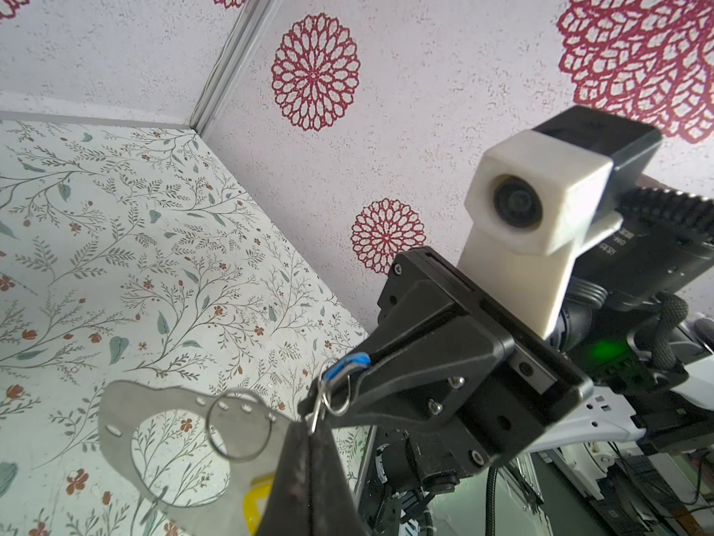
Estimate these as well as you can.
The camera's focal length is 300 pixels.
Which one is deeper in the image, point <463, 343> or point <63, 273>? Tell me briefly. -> Point <63, 273> is deeper.
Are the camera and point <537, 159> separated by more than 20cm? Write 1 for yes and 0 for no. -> 0
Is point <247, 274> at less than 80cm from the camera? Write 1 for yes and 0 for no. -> 1
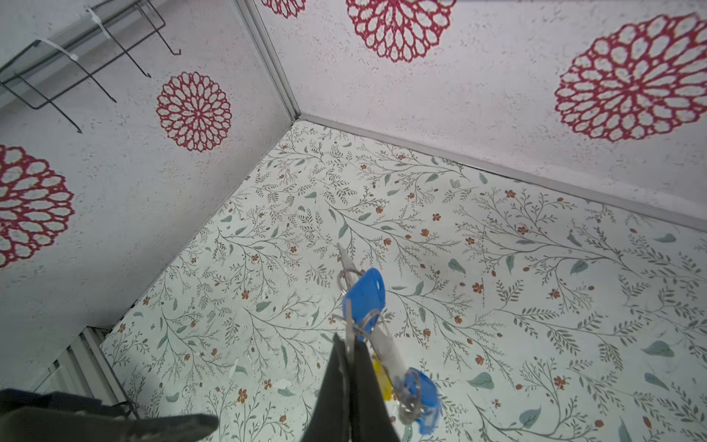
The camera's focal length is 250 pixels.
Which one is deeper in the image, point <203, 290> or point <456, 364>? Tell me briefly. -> Point <203, 290> is deeper.
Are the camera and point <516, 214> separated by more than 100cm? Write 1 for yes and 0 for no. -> 0
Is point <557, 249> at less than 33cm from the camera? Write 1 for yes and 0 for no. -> 0
